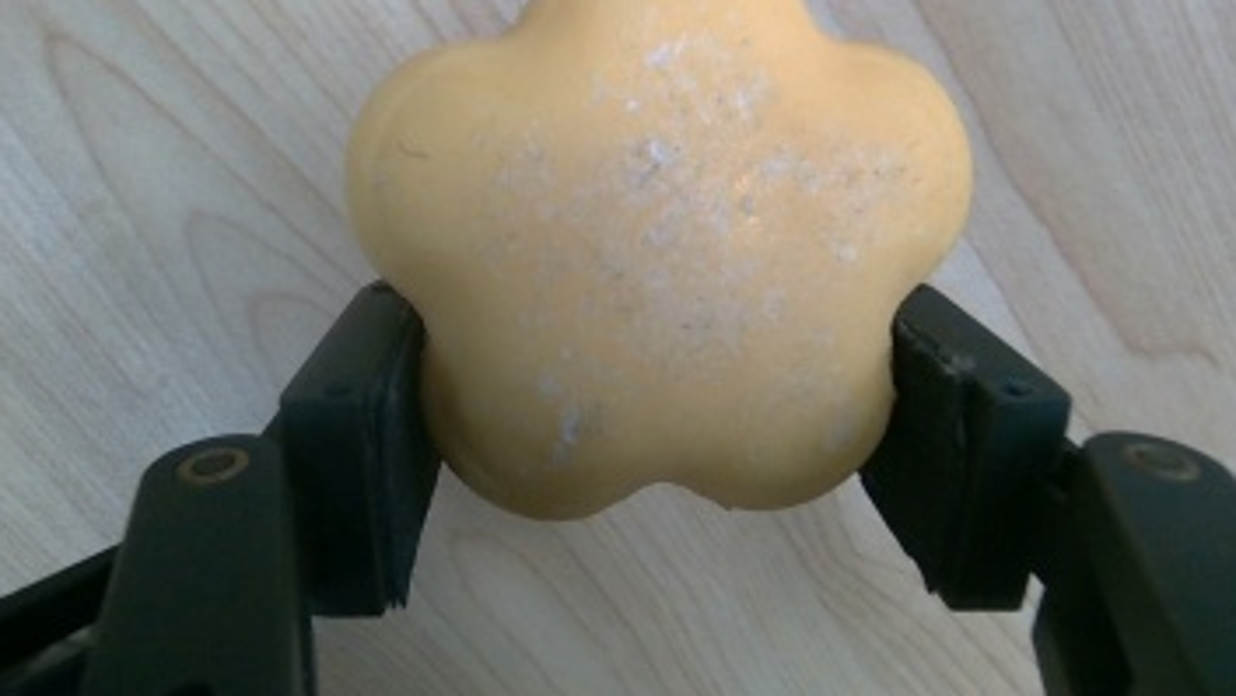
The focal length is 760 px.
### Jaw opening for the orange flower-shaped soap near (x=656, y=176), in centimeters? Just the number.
5.8

